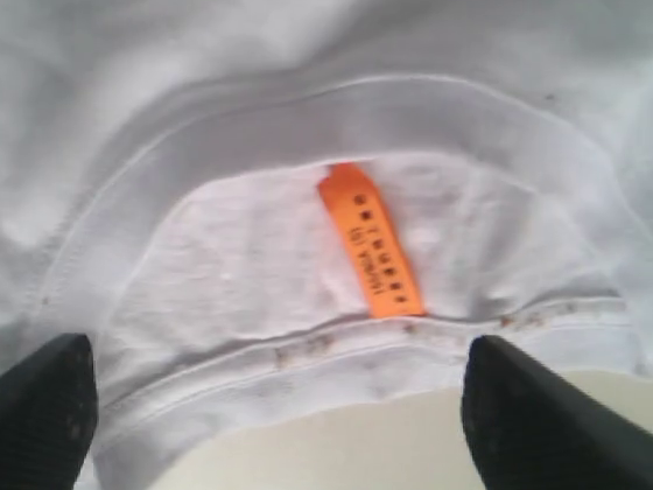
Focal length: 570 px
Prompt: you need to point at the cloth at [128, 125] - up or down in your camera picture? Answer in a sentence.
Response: To point right at the cloth at [128, 125], the image-frame shift for the gripper is up.

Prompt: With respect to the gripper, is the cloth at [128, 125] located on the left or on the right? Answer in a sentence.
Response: To line up with the cloth at [128, 125], the gripper must shift left.

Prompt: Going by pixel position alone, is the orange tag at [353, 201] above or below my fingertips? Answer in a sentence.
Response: In the picture, the orange tag at [353, 201] is above the fingertips.

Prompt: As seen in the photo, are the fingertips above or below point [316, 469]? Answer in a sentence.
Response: The fingertips appear above point [316, 469] in the photo.

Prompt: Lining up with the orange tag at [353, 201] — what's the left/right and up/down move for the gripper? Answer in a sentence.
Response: Before approaching the orange tag at [353, 201], the arm must first move 1.7 centimeters right and 2.8 centimeters up.

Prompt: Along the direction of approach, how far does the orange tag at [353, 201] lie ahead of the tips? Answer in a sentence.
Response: Measured along the approach axis, the fingertips are short of the orange tag at [353, 201] by 3.2 centimeters.

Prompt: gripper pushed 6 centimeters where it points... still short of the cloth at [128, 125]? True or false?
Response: False.

